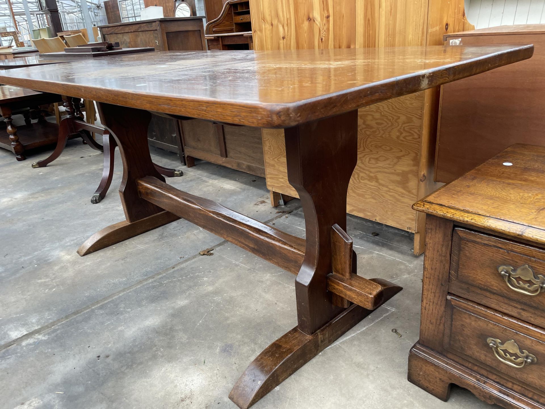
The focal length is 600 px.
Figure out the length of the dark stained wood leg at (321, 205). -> I'd put the dark stained wood leg at (321, 205) at 0.7 m.
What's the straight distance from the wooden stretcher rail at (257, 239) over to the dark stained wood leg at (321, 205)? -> The distance is about 0.4 m.
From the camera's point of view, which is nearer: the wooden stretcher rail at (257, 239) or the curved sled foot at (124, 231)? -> The wooden stretcher rail is the nearer one.
